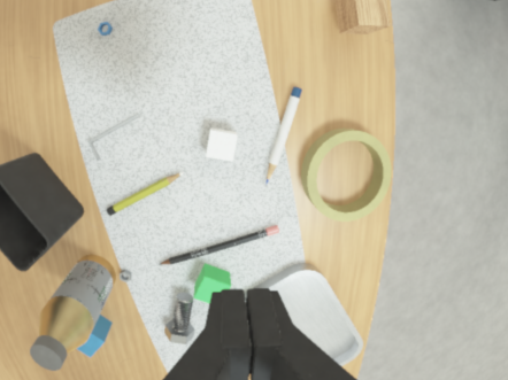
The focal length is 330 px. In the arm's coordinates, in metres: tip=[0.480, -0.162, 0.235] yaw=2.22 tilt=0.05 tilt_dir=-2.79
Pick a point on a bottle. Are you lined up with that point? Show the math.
Bottle: at (72, 311)
Where the gripper would land: (223, 172)
Gap right in the image ≈ -0.135 m
Gap up in the image ≈ -0.103 m
Image right, in the arm's axes = (cos(yaw), sin(yaw)) = (cos(2.22), sin(2.22)) = (-0.605, 0.797)
Image up, in the arm's axes = (-sin(yaw), cos(yaw)) = (-0.797, -0.605)
Move = gap right × image right + gap up × image up = -0.135 × (-0.605, 0.797) + (-0.103) × (-0.797, -0.605) = (0.164, -0.045) m
Goal = tip + move = (0.480, -0.162) + (0.164, -0.045) = (0.644, -0.207) m
Distance to move = √(0.164² + (-0.045)²) = 0.170 m
Lined up (within 0.02 m)? 0.170 ≥ 0.02, so no
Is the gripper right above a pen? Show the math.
Pen: at (284, 130)
Where the gripper would land: (223, 172)
Gap right in the image ≈ 0.060 m
Gap up in the image ≈ 0.044 m
Image right, in the arm's axes = (cos(yaw), sin(yaw)) = (cos(2.22), sin(2.22)) = (-0.605, 0.797)
Image up, in the arm's axes = (-sin(yaw), cos(yaw)) = (-0.797, -0.605)
Move = gap right × image right + gap up × image up = 0.060 × (-0.605, 0.797) + 0.044 × (-0.797, -0.605) = (-0.071, 0.021) m
Goal = tip + move = (0.480, -0.162) + (-0.071, 0.021) = (0.409, -0.141) m
Distance to move = √((-0.071)² + 0.021²) = 0.074 m
Lined up (within 0.02 m)? 0.074 ≥ 0.02, so no
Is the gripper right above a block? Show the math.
Block: at (210, 282)
Where the gripper would land: (223, 172)
Gap right in the image ≈ -0.013 m
Gap up in the image ≈ -0.112 m
Image right, in the arm's axes = (cos(yaw), sin(yaw)) = (cos(2.22), sin(2.22)) = (-0.605, 0.797)
Image up, in the arm's axes = (-sin(yaw), cos(yaw)) = (-0.797, -0.605)
Move = gap right × image right + gap up × image up = -0.013 × (-0.605, 0.797) + (-0.112) × (-0.797, -0.605) = (0.097, 0.057) m
Goal = tip + move = (0.480, -0.162) + (0.097, 0.057) = (0.577, -0.105) m
Distance to move = √(0.097² + 0.057²) = 0.113 m
Lined up (within 0.02 m)? 0.113 ≥ 0.02, so no
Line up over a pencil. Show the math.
Pencil: at (222, 246)
Where the gripper would land: (223, 172)
Gap right in the image ≈ 0.000 m
Gap up in the image ≈ -0.080 m
Image right, in the arm's axes = (cos(yaw), sin(yaw)) = (cos(2.22), sin(2.22)) = (-0.605, 0.797)
Image up, in the arm's axes = (-sin(yaw), cos(yaw)) = (-0.797, -0.605)
Move = gap right × image right + gap up × image up = 0.000 × (-0.605, 0.797) + (-0.080) × (-0.797, -0.605) = (0.064, 0.048) m
Goal = tip + move = (0.480, -0.162) + (0.064, 0.048) = (0.544, -0.114) m
Distance to move = √(0.064² + 0.048²) = 0.080 m
Lined up already (within 0.02 m)? 0.080 ≥ 0.02, so no
